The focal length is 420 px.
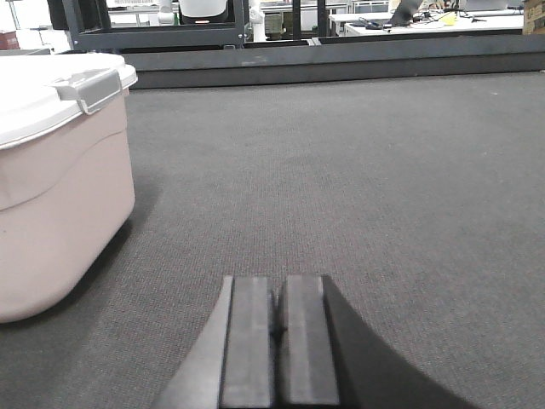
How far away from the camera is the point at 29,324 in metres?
0.307

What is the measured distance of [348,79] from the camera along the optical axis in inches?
39.43

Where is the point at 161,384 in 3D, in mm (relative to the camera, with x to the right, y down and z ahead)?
(-65, 113, 250)

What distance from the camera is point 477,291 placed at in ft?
1.005

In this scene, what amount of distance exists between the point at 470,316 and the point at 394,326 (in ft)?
0.170

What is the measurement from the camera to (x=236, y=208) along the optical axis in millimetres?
448

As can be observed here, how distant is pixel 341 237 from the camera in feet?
1.257

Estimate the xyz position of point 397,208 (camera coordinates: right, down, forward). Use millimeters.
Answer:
(125, 17, 425)

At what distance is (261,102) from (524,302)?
65.6cm

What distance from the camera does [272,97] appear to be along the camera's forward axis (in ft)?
2.943

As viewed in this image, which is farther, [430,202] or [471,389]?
[430,202]

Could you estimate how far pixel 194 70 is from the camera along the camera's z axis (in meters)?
1.034

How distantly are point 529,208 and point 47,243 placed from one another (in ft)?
1.360

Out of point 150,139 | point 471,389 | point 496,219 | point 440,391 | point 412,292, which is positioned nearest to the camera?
point 440,391

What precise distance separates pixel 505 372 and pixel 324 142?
0.413 m

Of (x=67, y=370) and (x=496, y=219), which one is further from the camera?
(x=496, y=219)

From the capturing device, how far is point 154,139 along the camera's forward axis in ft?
2.251
